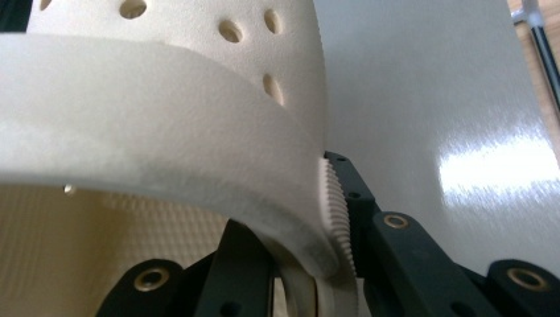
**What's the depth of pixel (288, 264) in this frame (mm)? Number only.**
65

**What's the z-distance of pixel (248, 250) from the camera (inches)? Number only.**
2.5

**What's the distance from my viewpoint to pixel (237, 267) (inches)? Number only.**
2.3

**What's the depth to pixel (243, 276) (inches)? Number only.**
2.2

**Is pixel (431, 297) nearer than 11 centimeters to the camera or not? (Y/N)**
Y

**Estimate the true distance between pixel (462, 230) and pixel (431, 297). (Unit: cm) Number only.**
16.6

